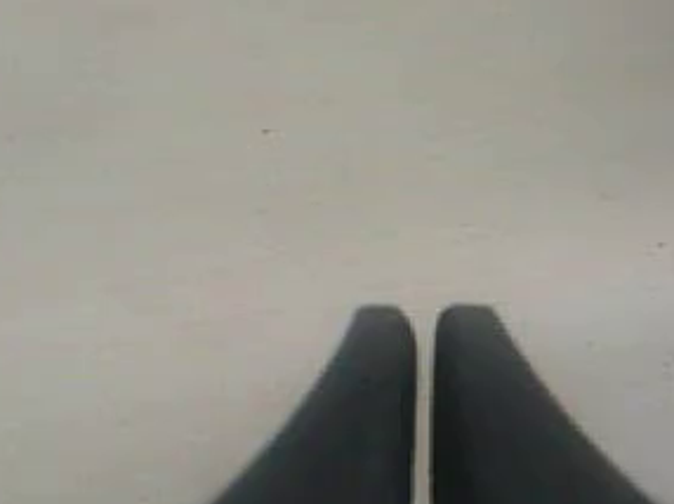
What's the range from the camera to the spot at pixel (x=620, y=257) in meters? I'd say 0.424 m.
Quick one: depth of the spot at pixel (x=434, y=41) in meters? 0.563 m from the camera.
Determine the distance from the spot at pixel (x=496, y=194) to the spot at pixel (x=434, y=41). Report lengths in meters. Approximately 0.132 m.
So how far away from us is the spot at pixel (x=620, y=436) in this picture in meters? Around 0.357 m.
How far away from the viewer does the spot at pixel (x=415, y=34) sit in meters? That's 0.571 m.
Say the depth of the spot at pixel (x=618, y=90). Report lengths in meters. Roughly 0.517 m.
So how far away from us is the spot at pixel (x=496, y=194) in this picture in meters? 0.460 m from the camera.
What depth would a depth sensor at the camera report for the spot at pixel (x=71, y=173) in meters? I'd say 0.490 m.
